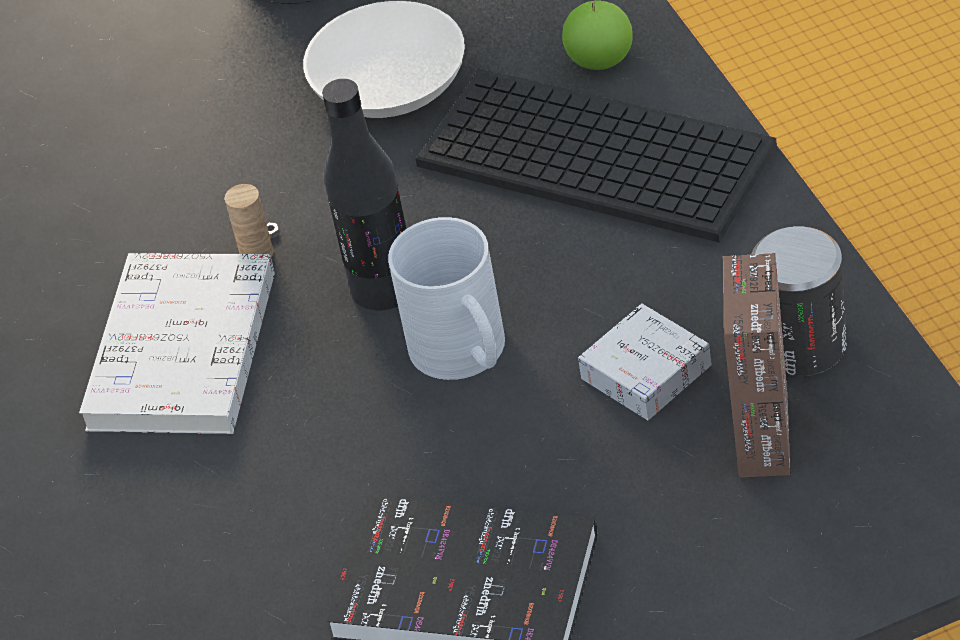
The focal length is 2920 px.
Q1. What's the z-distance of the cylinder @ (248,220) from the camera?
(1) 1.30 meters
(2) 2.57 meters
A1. (2) 2.57 meters

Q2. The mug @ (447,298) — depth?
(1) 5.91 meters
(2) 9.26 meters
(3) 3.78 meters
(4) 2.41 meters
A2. (4) 2.41 meters

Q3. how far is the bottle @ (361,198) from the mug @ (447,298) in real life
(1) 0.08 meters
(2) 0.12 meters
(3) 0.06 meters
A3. (2) 0.12 meters

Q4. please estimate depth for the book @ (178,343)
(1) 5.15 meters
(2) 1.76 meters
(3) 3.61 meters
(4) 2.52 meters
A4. (4) 2.52 meters

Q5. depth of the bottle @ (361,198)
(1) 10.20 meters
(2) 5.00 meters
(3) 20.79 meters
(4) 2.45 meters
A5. (4) 2.45 meters

